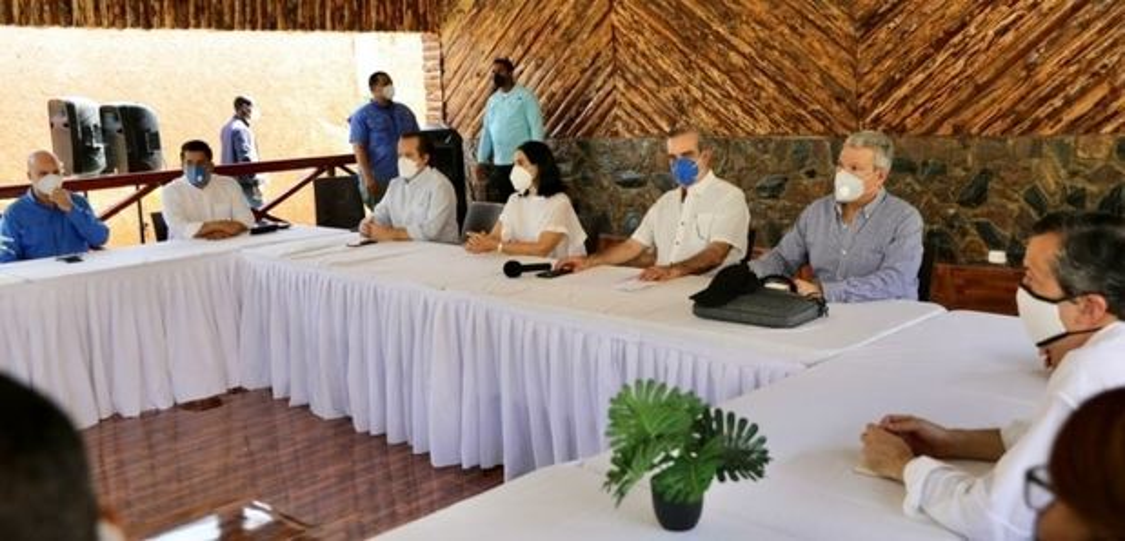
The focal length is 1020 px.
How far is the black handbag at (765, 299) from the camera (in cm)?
282.8
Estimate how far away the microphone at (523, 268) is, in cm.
362.5
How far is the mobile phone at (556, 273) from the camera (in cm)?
363.3
